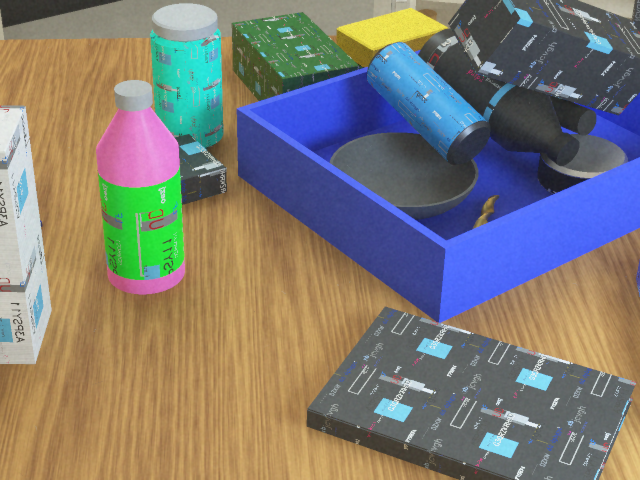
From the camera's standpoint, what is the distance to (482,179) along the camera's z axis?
3.977 ft

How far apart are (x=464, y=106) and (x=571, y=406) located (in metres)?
0.349

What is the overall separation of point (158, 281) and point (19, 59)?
1.673 ft

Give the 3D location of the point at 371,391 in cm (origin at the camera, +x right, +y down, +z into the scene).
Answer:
(3.9, 11.4, 91.7)

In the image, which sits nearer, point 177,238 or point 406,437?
point 406,437

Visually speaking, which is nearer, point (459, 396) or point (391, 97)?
point (459, 396)

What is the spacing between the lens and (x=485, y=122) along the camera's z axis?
114.1 centimetres

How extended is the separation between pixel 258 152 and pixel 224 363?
270 mm

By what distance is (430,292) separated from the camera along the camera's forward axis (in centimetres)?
101.3

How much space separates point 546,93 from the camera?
46.34 inches

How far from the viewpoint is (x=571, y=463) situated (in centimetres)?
85.6

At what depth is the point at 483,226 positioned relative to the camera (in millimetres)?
1006

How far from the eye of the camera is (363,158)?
120.5 cm

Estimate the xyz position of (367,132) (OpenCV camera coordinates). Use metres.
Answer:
(0.050, -0.114, 1.290)

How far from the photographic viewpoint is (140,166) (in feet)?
3.204

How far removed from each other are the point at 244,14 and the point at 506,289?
2.720 m
